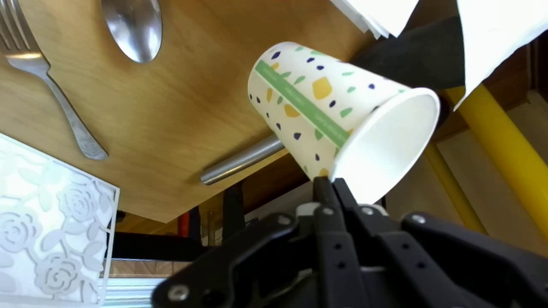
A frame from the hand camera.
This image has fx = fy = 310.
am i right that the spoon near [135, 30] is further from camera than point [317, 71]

yes

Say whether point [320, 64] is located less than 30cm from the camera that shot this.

yes

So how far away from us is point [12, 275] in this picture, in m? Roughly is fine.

0.29m from the camera.

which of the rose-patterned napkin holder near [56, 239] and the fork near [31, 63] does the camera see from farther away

The farther one is the rose-patterned napkin holder.

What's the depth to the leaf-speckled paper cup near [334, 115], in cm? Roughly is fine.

Around 16cm.

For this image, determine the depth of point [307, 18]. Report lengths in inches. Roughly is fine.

Looks like 11in.

